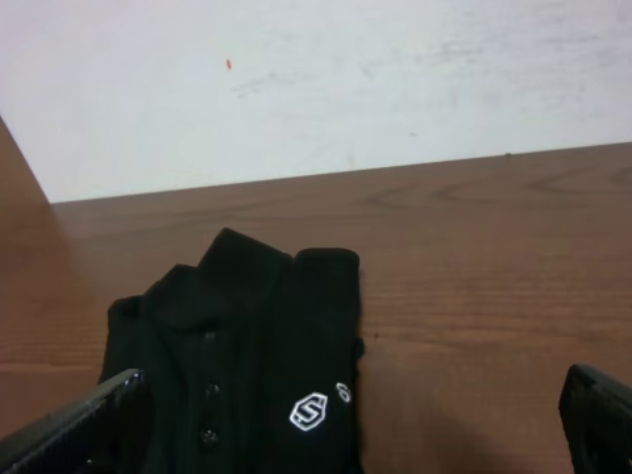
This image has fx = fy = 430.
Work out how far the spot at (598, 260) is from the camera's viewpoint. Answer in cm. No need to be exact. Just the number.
36
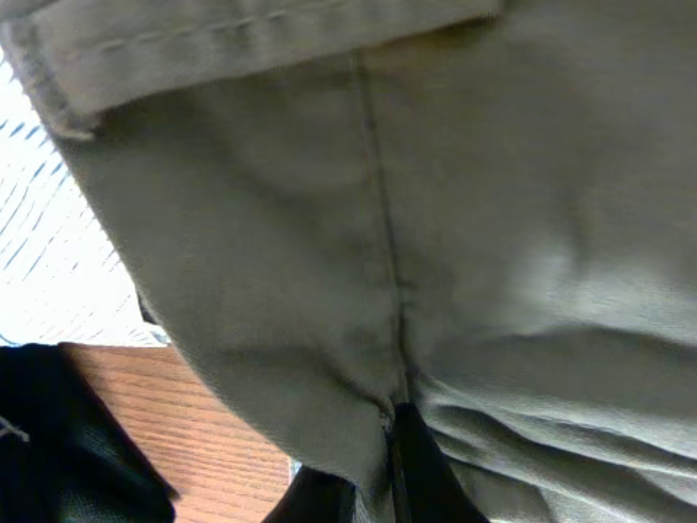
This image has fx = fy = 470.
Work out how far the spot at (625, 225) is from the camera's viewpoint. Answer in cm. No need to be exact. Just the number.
7
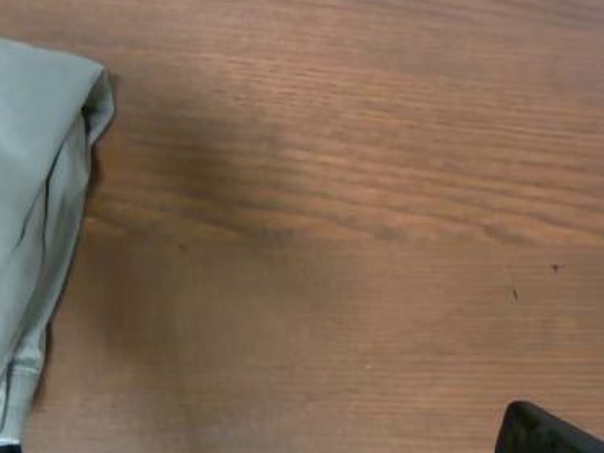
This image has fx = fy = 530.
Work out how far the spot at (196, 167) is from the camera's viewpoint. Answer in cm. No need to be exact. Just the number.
35
